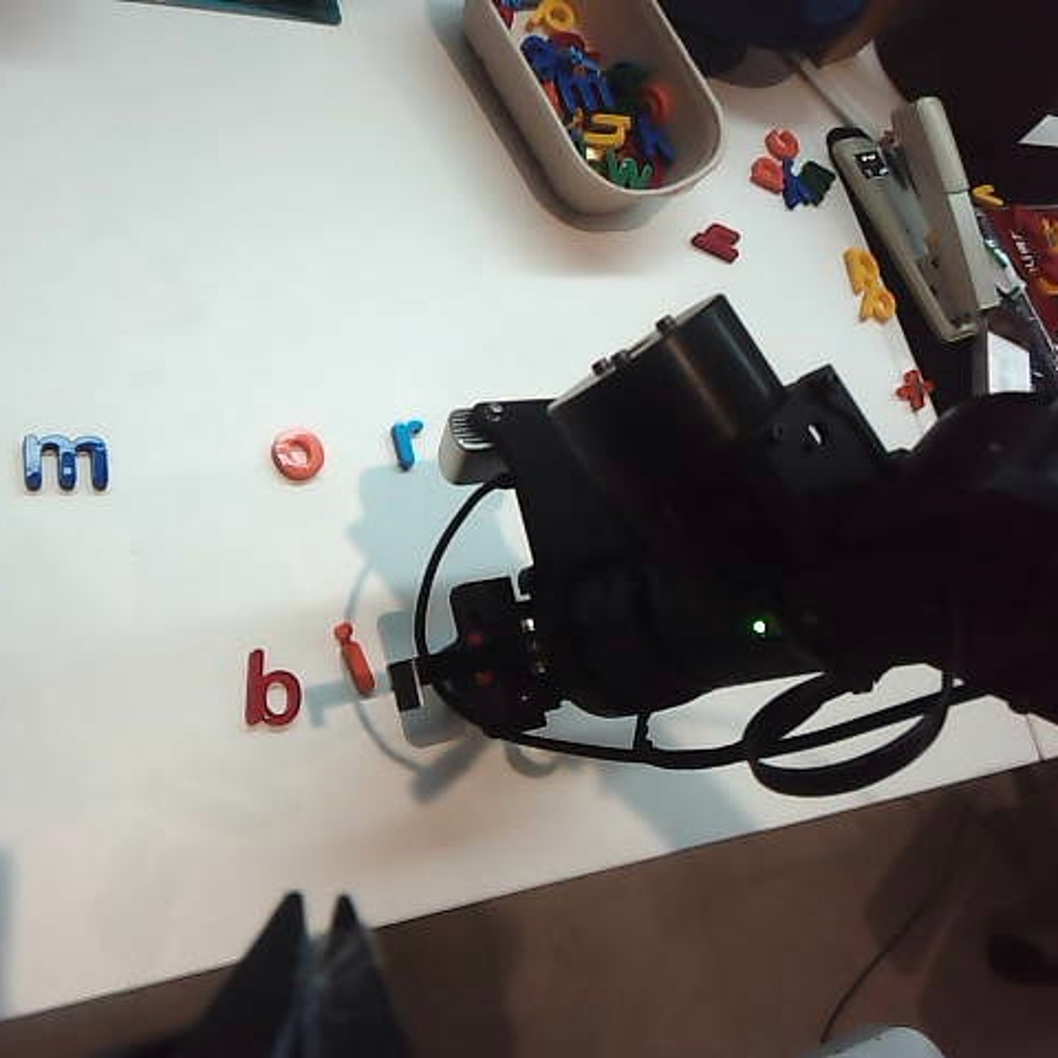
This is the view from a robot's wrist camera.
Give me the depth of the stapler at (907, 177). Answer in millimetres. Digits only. 696
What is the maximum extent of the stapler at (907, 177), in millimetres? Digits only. 154
